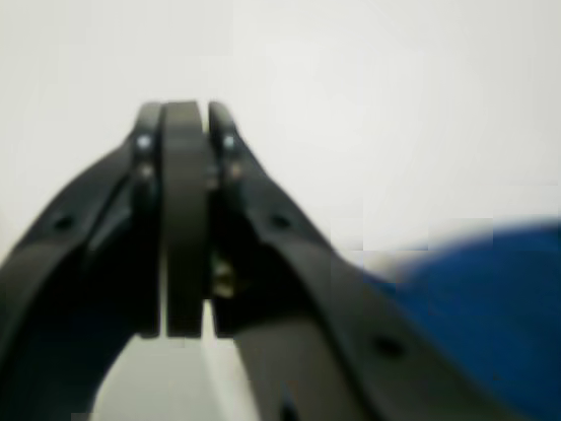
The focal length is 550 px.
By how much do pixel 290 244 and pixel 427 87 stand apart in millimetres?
128

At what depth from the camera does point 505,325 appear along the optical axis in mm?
178

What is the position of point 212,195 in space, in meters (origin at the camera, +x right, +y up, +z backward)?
(-0.013, 0.003, -0.099)

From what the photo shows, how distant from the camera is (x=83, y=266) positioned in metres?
0.08

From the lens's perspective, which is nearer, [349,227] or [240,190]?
[240,190]

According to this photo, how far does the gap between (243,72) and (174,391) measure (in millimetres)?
111

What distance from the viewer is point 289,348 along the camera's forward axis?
80 mm

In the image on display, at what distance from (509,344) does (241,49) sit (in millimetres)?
126

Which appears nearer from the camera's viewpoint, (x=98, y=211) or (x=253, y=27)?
(x=98, y=211)

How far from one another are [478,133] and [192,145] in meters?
0.12

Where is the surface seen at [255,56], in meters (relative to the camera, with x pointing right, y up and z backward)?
(-0.010, 0.055, -0.196)

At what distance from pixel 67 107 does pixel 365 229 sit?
0.381 feet

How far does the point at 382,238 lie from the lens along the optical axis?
7.24 inches

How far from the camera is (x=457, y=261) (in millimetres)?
181

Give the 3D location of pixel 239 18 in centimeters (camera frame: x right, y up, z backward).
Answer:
(-1.5, 7.0, -19.9)

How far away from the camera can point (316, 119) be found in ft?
0.63

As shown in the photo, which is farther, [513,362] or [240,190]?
[513,362]

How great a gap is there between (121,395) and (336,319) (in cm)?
13.4

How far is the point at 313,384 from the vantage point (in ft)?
0.24

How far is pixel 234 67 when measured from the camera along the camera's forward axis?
196 millimetres

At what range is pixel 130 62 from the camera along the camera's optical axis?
19.8 centimetres
